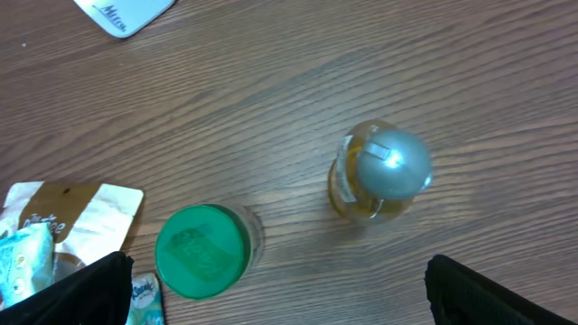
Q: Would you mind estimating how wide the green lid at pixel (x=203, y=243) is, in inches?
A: The green lid at pixel (x=203, y=243) has a width of 2.6 inches.
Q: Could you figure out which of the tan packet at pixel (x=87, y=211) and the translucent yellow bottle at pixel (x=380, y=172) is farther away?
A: Comparing the tan packet at pixel (x=87, y=211) with the translucent yellow bottle at pixel (x=380, y=172), the object at greater depth is the tan packet.
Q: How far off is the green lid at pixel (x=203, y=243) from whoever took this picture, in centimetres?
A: From the viewpoint of this photo, the green lid at pixel (x=203, y=243) is 20.4 centimetres away.
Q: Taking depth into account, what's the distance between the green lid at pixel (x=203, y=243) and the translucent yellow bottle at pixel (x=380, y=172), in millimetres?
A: distance from the green lid at pixel (x=203, y=243) to the translucent yellow bottle at pixel (x=380, y=172) is roughly 137 millimetres
